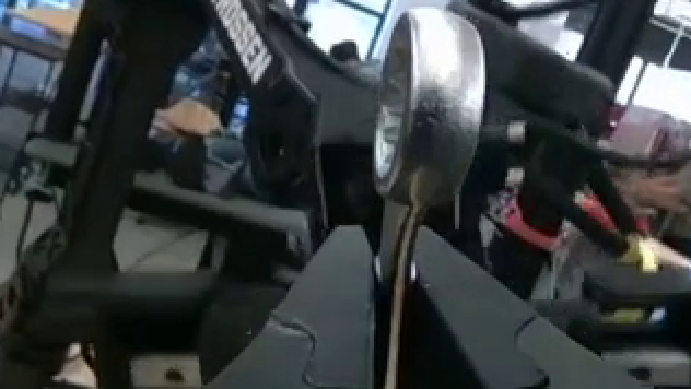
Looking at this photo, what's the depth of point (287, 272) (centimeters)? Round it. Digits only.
117

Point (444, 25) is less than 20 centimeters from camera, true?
Yes

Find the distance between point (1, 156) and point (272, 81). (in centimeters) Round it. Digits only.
370

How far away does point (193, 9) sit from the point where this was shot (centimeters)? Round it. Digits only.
53

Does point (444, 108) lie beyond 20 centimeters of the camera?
No

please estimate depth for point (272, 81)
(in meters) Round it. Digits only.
0.36

